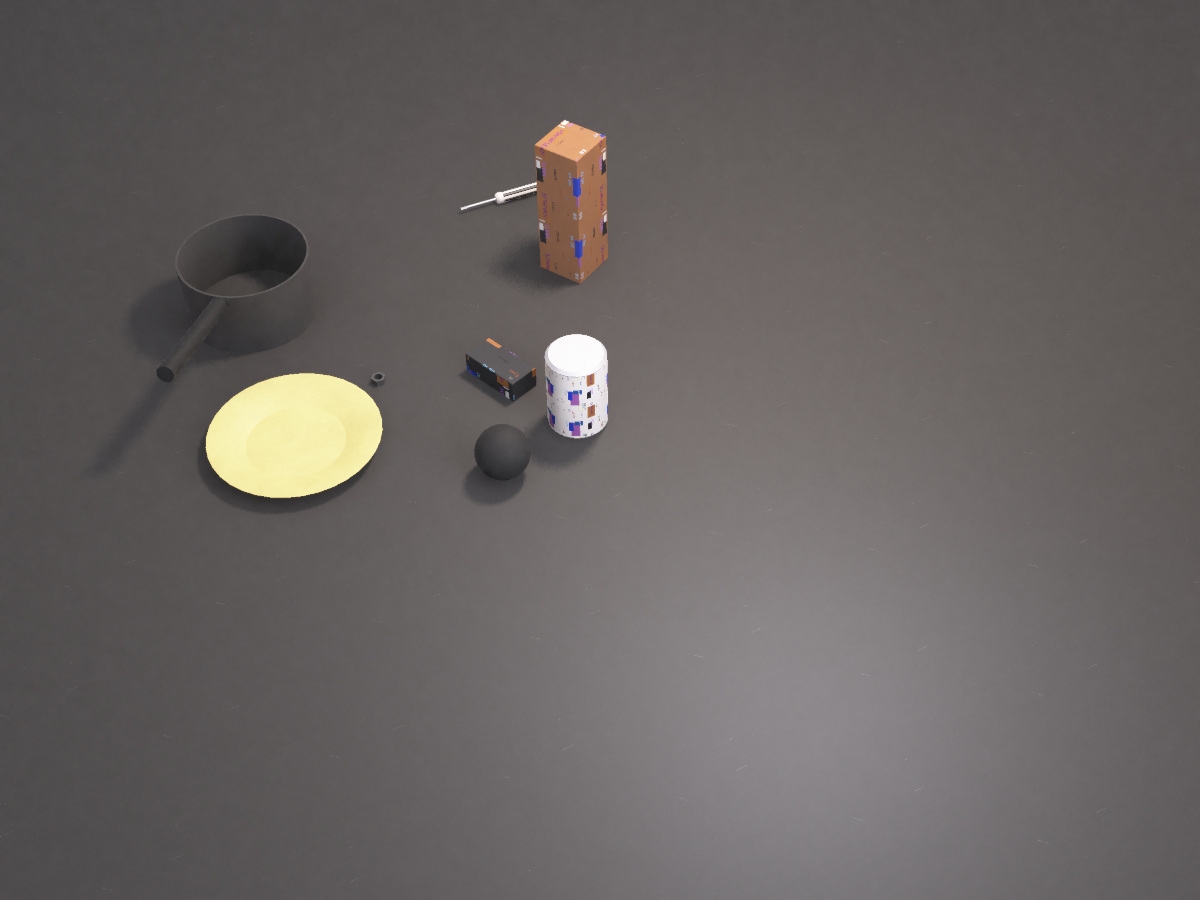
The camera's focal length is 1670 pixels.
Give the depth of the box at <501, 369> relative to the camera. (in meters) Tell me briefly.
Looks like 2.07 meters.
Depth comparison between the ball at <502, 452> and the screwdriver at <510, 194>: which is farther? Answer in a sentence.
I'd go with the screwdriver.
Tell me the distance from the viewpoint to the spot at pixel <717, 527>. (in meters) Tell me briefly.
About 1.92 meters.
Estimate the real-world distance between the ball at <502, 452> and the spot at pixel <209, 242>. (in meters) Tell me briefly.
Around 0.55 meters.
